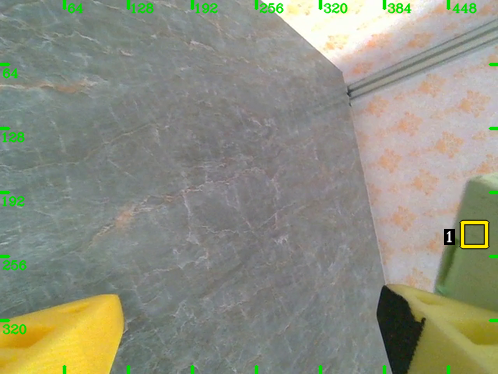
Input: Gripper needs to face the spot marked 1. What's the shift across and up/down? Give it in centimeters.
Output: To point right at the spot marked 1, I need to shift 5.8cm to the right and 2.7cm up.
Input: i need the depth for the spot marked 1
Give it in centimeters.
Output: The z-distance from the camera to the spot marked 1 is 7.9cm.
